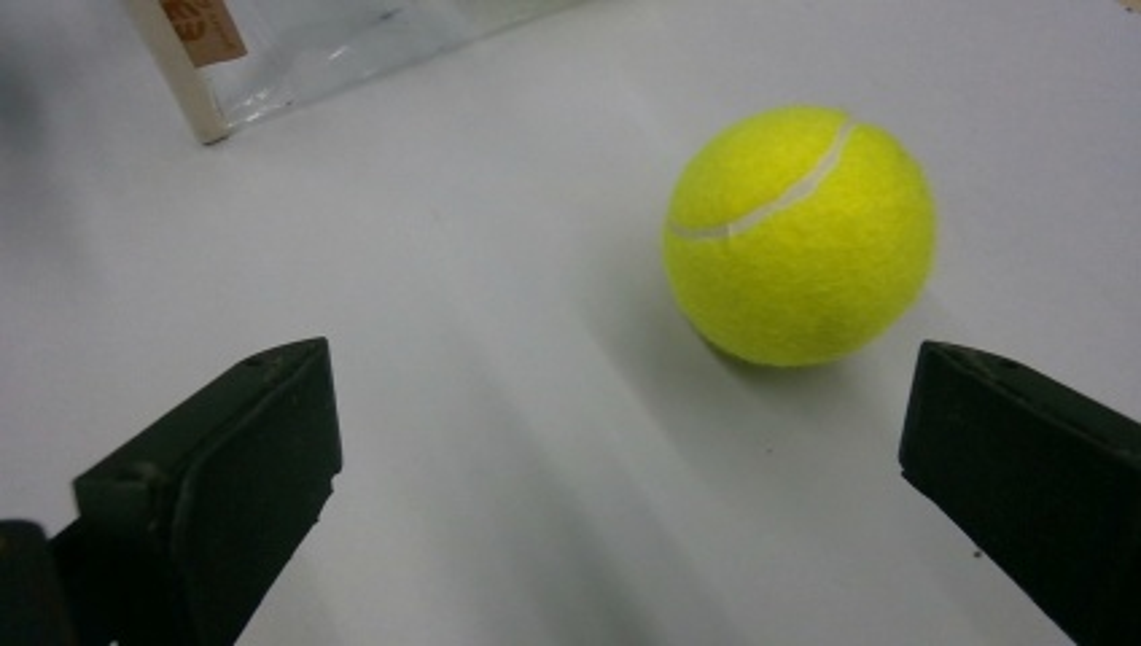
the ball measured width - 2.4in.
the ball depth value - 4.9in.
